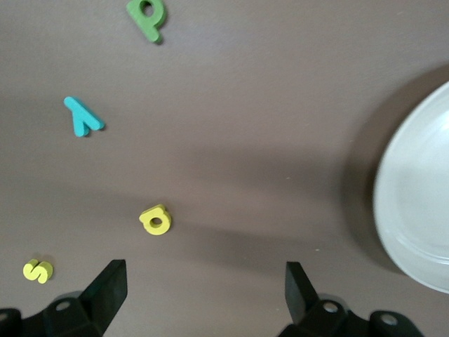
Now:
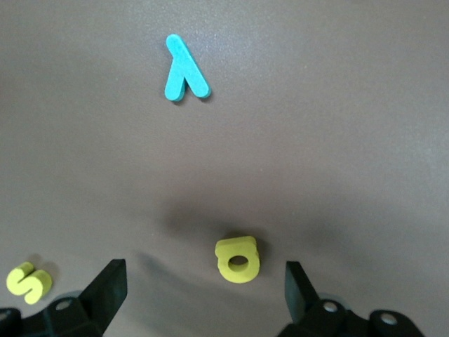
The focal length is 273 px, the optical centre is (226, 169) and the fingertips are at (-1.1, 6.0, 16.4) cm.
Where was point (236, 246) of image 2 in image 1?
[151, 212]
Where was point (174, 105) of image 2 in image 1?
[84, 138]
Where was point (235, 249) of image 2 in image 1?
[151, 214]
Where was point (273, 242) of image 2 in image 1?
[175, 203]
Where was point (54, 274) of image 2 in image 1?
[52, 262]
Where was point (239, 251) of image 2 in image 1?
[153, 215]
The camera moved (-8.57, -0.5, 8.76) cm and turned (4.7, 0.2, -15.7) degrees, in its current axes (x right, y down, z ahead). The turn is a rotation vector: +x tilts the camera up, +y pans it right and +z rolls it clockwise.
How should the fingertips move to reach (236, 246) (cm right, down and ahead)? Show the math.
In image 1: (151, 212)
Lens distortion: small
Corrected for the turn = (151, 212) rotated by (-4.7, -0.2, 15.7) degrees = (137, 213)
Disparity in x = 137 - 236 = -99 px
Pixels from centre = 137 - 226 = -89 px
Depth = (focal length * move right - pixels from centre * move ahead) / disparity = (273 * (-8.57) - (-89) * 8.76) / (-99) = (-2339.61 - (-779.64)) / (-99) = -1559.97 / (-99) = 15.8 cm
Right of the camera = (x - centre x) * depth / focal length = (236 - 226) * 15.8 / 273 = 0.6 cm
Down from the camera = (y - centre y) * depth / focal length = (246 - 169) * 15.8 / 273 = 4.5 cm
Offset = (right, down, depth) - fingertips = (0.6, 4.5, 15.8) - (-1.1, 6.0, 16.4) = (1.7, -1.5, -0.6) cm
Between the fingers? maybe
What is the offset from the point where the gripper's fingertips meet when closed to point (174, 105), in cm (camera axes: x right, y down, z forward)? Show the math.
In image 1: (84, 138)
Lens distortion: small
Corrected for the turn = (84, 138) rotated by (-4.7, -0.2, 15.7) degrees = (95, 123)
Disparity in x = 95 - 174 = -79 px
Pixels from centre = 95 - 226 = -131 px
Depth = (focal length * move right - pixels from centre * move ahead) / disparity = (273 * (-8.57) - (-131) * 8.76) / (-79) = (-2339.61 - (-1147.56)) / (-79) = -1192.05 / (-79) = 15.1 cm
Right of the camera = (x - centre x) * depth / focal length = (174 - 226) * 15.1 / 273 = -2.9 cm
Down from the camera = (y - centre y) * depth / focal length = (105 - 169) * 15.1 / 273 = -3.5 cm
Offset = (right, down, depth) - fingertips = (-2.9, -3.5, 15.1) - (-1.1, 6.0, 16.4) = (-1.8, -9.5, -1.3) cm
Between the fingers? no
